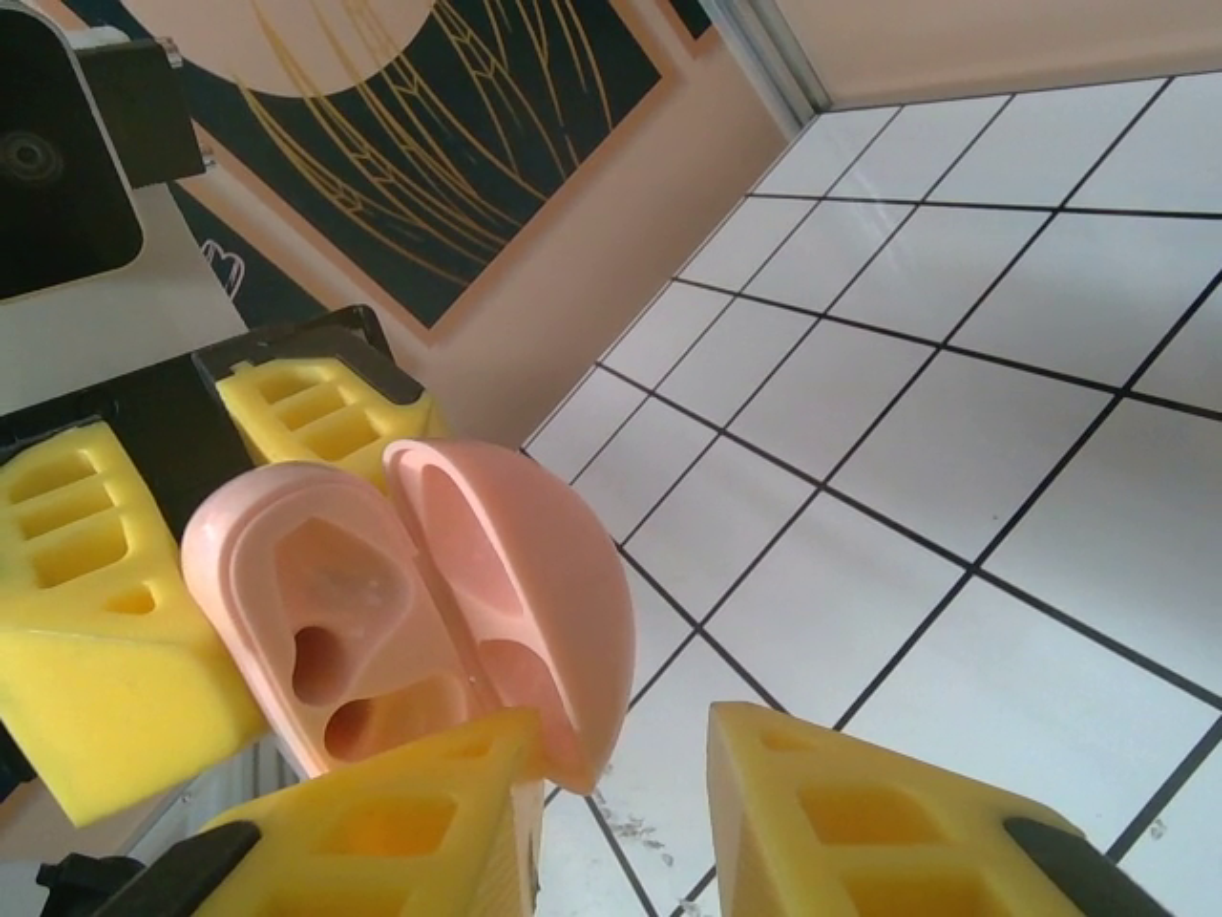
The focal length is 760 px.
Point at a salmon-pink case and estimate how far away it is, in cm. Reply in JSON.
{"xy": [379, 621], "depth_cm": 8.6}
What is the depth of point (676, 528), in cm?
46.0
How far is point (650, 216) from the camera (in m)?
0.709
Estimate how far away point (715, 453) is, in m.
0.478
